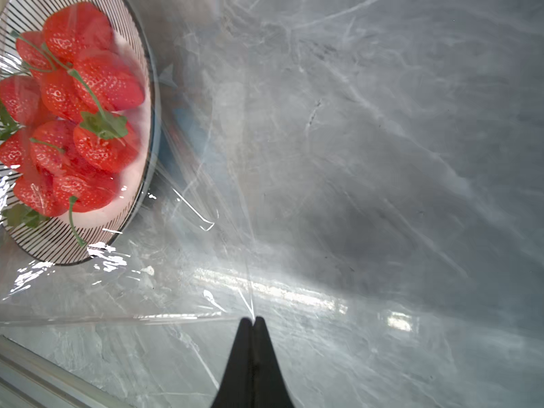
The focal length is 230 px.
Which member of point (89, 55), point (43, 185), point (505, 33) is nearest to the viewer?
point (505, 33)

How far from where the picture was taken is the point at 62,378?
0.753 feet

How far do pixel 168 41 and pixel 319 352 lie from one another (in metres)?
0.23

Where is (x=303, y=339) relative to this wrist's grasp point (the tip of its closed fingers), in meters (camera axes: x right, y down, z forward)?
(0.028, 0.035, 0.060)

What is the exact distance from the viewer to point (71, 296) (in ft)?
0.71

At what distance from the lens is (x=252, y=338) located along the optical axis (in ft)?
0.26

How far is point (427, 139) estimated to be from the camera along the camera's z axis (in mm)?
130

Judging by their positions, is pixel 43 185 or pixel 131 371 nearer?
pixel 43 185

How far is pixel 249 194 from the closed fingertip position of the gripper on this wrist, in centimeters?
8.4

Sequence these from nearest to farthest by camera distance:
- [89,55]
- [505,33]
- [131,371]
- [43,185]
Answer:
[505,33] < [89,55] < [43,185] < [131,371]

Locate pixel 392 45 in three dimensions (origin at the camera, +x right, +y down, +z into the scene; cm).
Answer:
(6.6, -8.2, 13.1)

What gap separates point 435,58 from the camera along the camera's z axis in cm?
12.7

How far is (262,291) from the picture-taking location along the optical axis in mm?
161

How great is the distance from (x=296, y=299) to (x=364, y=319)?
41 mm

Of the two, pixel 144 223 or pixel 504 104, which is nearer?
pixel 504 104

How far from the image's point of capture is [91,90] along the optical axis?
14.3 centimetres

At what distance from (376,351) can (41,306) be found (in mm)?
329

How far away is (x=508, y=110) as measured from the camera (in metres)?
0.12

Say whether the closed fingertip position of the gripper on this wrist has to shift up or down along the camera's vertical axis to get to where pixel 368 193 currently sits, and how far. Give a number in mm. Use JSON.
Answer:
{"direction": "up", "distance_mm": 55}

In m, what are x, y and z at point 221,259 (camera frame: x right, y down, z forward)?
(-0.039, 0.038, 0.168)

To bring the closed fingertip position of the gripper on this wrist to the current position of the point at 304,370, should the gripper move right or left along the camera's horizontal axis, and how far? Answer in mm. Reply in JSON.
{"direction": "right", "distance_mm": 29}

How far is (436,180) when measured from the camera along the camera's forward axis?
0.13 meters

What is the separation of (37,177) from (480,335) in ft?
1.00

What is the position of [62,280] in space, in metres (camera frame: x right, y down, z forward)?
(-0.218, 0.074, 0.219)

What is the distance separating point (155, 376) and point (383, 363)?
0.18 m

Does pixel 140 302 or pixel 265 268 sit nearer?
pixel 265 268

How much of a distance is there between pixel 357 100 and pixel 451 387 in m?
0.16
